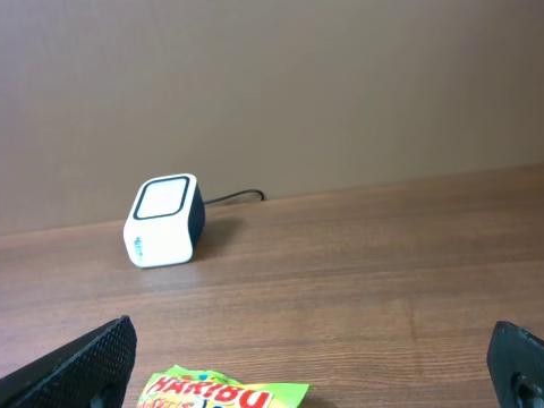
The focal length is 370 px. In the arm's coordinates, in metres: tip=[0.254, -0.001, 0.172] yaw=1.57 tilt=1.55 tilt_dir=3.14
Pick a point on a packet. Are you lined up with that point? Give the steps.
Packet: at (180, 389)
Spot straight below the gripper: below the picture
Error right in the picture: about -0.120 m
Error up in the picture: about 0.113 m
Picture right, in the arm's axes = (cos(yaw), sin(yaw)) = (cos(1.57), sin(1.57)) = (0.001, 1.000)
Picture up, in the arm's axes = (-sin(yaw), cos(yaw)) = (-1.000, 0.001)
Move = error right * picture right + error up * picture up = -0.120 * (0.001, 1.000) + 0.113 * (-1.000, 0.001) = (-0.113, -0.120) m
New position = tip + move = (0.254, -0.001) + (-0.113, -0.120) = (0.141, -0.121) m
Distance to move = sqrt((-0.113)^2 + (-0.120)^2) = 0.165 m
Lined up (within 0.02 m)? 0.165 >= 0.02, so no
